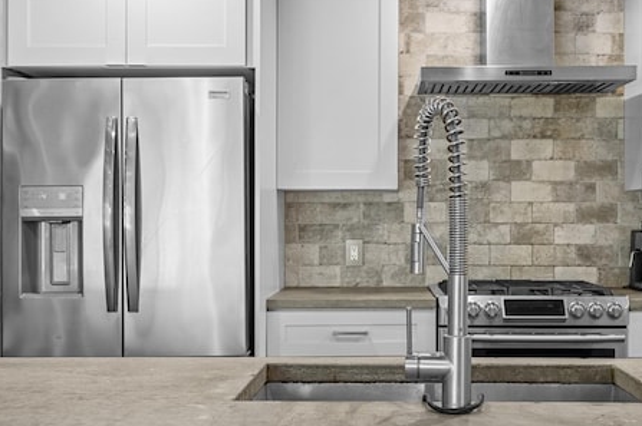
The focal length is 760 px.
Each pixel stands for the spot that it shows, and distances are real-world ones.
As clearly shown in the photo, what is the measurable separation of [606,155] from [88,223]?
2.48 m

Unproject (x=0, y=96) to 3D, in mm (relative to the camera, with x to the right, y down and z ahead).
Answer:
(-1316, -479, 3218)

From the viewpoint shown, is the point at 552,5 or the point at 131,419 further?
the point at 552,5

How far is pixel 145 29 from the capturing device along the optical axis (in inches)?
127

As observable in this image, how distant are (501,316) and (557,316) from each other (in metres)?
0.23

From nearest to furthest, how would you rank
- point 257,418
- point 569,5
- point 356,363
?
1. point 257,418
2. point 356,363
3. point 569,5

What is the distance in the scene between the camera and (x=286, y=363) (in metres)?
1.74

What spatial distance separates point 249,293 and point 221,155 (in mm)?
583

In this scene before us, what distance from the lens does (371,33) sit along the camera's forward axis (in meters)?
3.55

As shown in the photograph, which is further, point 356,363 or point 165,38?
point 165,38

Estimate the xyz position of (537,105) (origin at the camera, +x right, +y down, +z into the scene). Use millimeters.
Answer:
(1097, -545, 3764)

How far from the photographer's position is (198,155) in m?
3.08

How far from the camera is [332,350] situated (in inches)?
128

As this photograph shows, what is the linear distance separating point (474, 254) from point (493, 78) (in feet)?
3.09

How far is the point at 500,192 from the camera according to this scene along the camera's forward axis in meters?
3.79

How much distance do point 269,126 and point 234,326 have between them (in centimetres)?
90

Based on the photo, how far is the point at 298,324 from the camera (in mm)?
3259

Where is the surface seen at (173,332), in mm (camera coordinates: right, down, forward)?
(-588, 476, 3066)

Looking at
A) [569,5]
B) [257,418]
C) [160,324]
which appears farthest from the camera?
[569,5]

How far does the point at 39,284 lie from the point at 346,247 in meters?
1.46

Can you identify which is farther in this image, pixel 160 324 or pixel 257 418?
pixel 160 324

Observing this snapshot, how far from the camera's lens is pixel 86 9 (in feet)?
10.6

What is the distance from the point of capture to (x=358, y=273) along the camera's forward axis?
3845 millimetres
